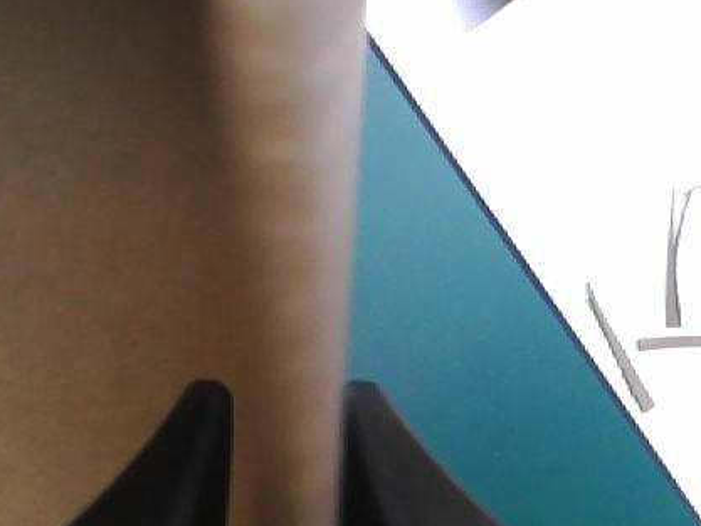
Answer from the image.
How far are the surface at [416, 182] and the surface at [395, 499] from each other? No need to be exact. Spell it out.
one hundred seventy-six millimetres

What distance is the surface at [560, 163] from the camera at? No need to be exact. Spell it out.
three hundred eighty-three millimetres

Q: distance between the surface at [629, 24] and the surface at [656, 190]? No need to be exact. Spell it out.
seventy-six millimetres

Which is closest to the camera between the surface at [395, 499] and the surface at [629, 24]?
the surface at [395, 499]

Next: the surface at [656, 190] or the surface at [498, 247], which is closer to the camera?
the surface at [498, 247]

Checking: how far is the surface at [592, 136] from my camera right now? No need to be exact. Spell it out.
three hundred eighty-six millimetres

